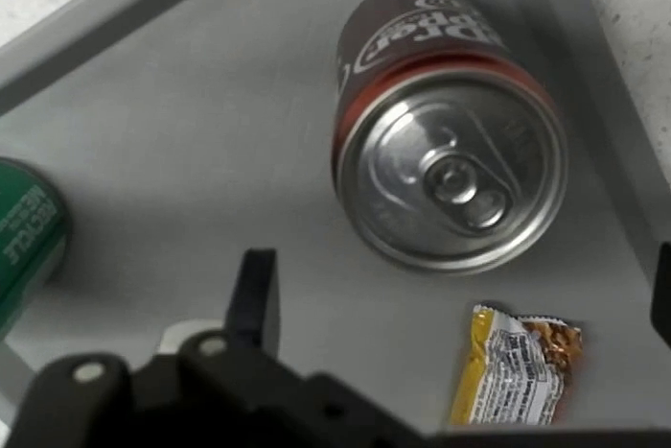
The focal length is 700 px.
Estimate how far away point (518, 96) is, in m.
0.155
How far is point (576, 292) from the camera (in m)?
0.302
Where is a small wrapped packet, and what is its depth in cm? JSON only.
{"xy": [520, 371], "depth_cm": 29.3}
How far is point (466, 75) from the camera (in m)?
0.154
